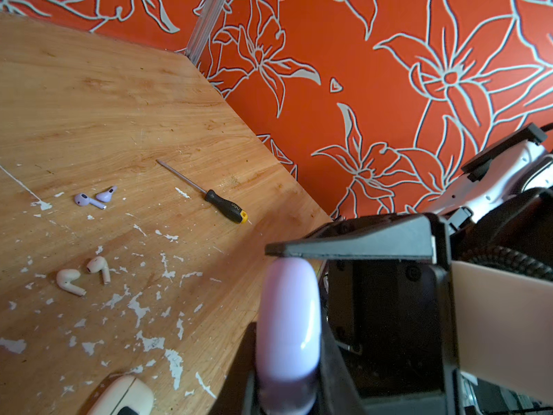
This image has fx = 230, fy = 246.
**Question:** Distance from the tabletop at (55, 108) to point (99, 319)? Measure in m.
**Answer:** Roughly 0.312 m.

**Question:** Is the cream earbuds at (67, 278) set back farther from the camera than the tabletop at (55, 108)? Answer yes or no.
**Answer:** No.

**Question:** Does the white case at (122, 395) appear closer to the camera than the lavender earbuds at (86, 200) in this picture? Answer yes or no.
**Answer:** Yes.

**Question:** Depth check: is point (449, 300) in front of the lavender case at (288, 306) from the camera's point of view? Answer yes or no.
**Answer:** No.

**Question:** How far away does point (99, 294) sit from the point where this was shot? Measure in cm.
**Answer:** Roughly 26.7 cm.

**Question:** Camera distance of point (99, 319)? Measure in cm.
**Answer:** Roughly 25.6 cm.

